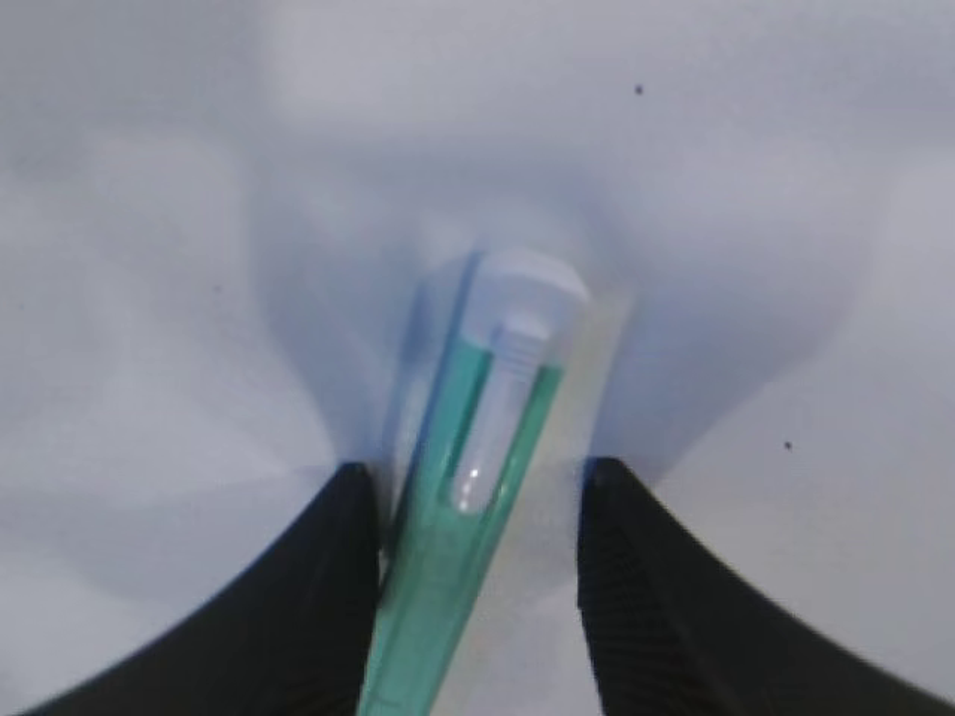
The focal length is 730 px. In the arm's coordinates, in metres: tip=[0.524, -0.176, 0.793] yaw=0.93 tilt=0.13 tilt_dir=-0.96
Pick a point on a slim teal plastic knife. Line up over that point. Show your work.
Slim teal plastic knife: at (509, 349)
Going straight down, the gripper lands at: (473, 483)
Gap right in the image ≈ 0.005 m
Gap up in the image ≈ 0.034 m
Image right, in the arm's axes = (cos(yaw), sin(yaw)) = (cos(0.93), sin(0.93)) = (0.598, 0.802)
Image up, in the arm's axes = (-sin(yaw), cos(yaw)) = (-0.802, 0.598)
Move = gap right · image right + gap up · image up = 0.005 · (0.598, 0.802) + 0.034 · (-0.802, 0.598) = (-0.024, 0.024) m
Target = tip + move = (0.524, -0.176) + (-0.024, 0.024) = (0.500, -0.152) m
Length of the move = √((-0.024)² + 0.024²) = 0.034 m
Already lined up (within 0.02 m)? 0.034 ≥ 0.02, so no
